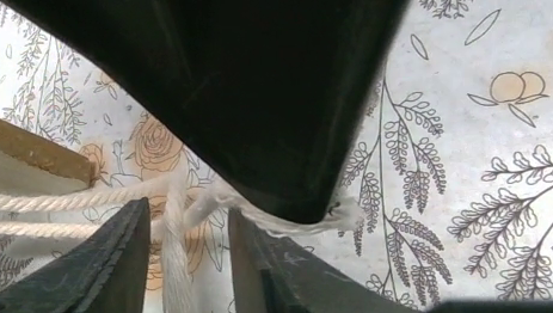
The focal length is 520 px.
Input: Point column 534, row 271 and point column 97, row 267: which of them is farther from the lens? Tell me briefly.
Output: Point column 534, row 271 is more distant.
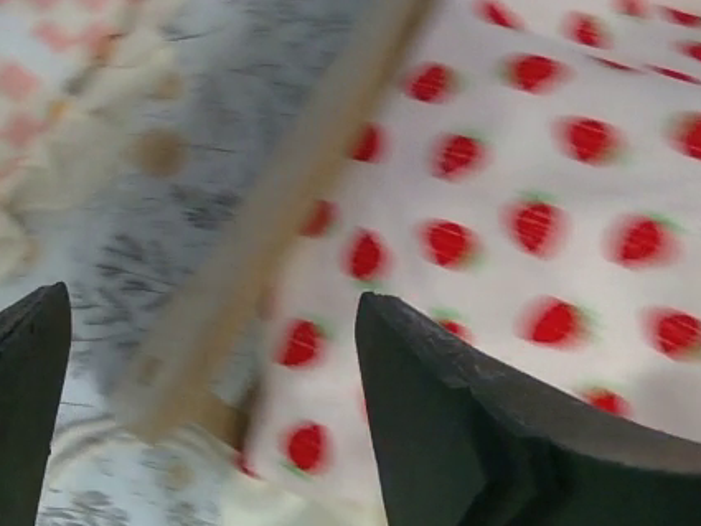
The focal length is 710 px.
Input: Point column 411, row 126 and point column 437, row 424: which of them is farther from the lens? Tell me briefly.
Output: Point column 411, row 126 is more distant.
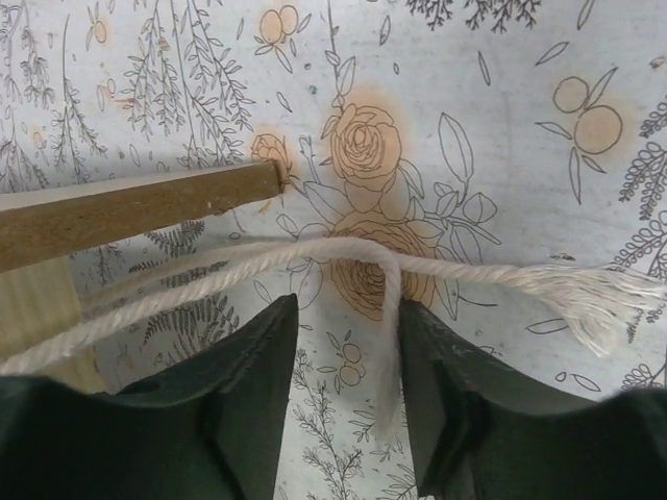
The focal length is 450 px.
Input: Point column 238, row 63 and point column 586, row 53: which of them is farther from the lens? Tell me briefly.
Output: Point column 238, row 63 is more distant.
